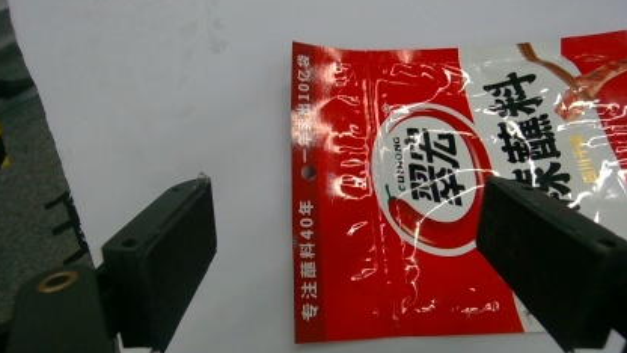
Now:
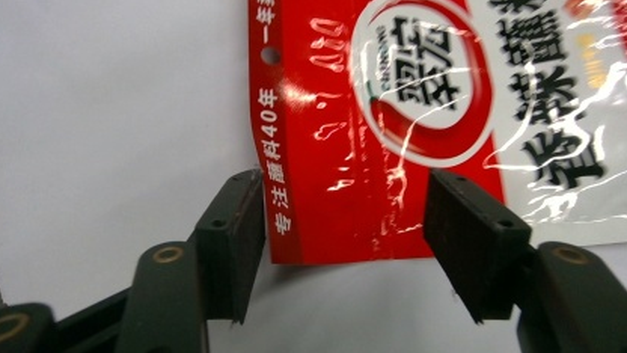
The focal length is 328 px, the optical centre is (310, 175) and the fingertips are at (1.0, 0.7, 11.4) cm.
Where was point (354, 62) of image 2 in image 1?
[375, 168]
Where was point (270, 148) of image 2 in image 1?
[306, 249]
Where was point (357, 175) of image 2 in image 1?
[378, 264]
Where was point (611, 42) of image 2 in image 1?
[600, 142]
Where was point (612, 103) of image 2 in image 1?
[605, 197]
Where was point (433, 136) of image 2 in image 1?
[442, 229]
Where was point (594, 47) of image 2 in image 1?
[586, 146]
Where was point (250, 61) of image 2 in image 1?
[293, 178]
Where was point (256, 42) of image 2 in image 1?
[298, 163]
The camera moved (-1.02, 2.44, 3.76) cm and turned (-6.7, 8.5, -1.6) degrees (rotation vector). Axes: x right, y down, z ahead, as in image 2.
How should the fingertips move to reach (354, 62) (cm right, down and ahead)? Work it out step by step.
Same point in image 1: (375, 168)
Lens distortion: small
With the camera's turn undone = (375, 168) rotated by (6.7, -8.5, 1.6) degrees = (327, 131)
Shift in y = 131 - 62 = 69 px
Pixels from centre = 131 - 175 = -44 px
Depth = (focal length × move down - pixels from centre × move ahead) / shift = (328 × 2.44 - (-44) × 3.76) / 69 = (800.32 - (-165.44)) / 69 = 965.76 / 69 = 14.0 cm
Right of the camera = (x - centre x) × depth / focal length = (354 - 310) × 14.0 / 328 = 1.9 cm
Down from the camera = (y - centre y) × depth / focal length = (62 - 175) × 14.0 / 328 = -4.8 cm
Offset = (right, down, depth) - fingertips = (1.9, -4.8, 14.0) - (1.0, 0.7, 11.4) = (0.9, -5.5, 2.6) cm
If I closed now, would that point be between the fingertips? no
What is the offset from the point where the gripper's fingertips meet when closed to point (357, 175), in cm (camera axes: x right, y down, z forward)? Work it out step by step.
Same point in image 1: (378, 264)
Lens distortion: small
With the camera's turn undone = (378, 264) rotated by (6.7, -8.5, 1.6) degrees = (325, 224)
Shift in y = 224 - 175 = 49 px
Pixels from centre = 224 - 175 = 49 px
Depth = (focal length × move down - pixels from centre × move ahead) / shift = (328 × 2.44 - 49 × 3.76) / 49 = (800.32 - 184.24) / 49 = 616.08 / 49 = 12.6 cm
Right of the camera = (x - centre x) × depth / focal length = (357 - 310) × 12.6 / 328 = 1.8 cm
Down from the camera = (y - centre y) × depth / focal length = (175 - 175) × 12.6 / 328 = 0.0 cm
Offset = (right, down, depth) - fingertips = (1.8, 0.0, 12.6) - (1.0, 0.7, 11.4) = (0.8, -0.7, 1.2) cm
If I closed now, would that point be between the fingertips? maybe
